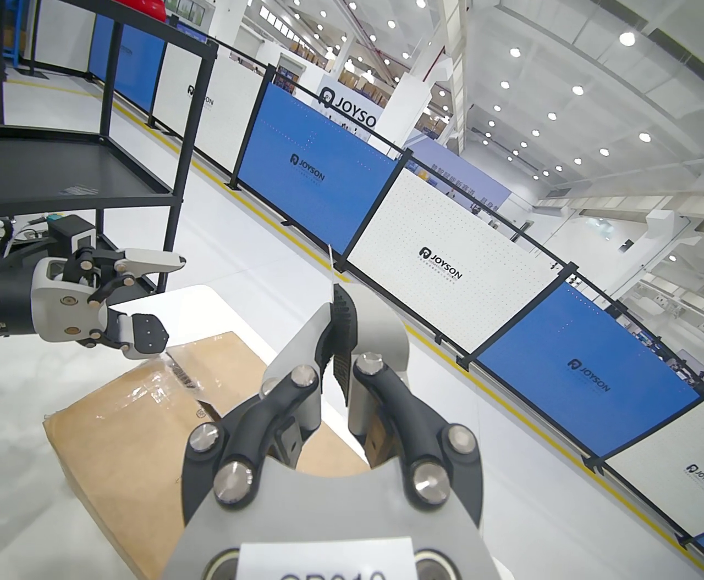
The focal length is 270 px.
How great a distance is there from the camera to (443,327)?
235.0 centimetres

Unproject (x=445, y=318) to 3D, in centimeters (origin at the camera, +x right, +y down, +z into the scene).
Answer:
(90.7, 26.1, 232.1)

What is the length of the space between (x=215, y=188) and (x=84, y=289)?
2.540 meters

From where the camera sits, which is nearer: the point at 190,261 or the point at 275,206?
the point at 190,261

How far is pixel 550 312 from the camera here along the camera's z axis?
1975mm

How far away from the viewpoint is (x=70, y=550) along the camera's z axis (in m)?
0.269

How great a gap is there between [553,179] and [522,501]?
6599mm

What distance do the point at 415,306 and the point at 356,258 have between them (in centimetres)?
69.4

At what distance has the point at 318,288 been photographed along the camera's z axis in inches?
80.23

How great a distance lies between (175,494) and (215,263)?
159.5 centimetres

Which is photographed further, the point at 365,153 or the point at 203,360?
the point at 365,153

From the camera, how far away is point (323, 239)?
7.983 feet

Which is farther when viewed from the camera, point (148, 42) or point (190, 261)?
point (148, 42)

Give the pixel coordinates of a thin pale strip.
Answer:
(330, 256)

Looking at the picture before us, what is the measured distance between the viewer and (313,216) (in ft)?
7.846

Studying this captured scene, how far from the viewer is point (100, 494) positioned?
0.703 ft

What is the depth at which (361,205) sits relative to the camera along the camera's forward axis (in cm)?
219.8

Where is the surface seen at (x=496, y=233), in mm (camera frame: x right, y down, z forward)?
(1185, -427, 1977)
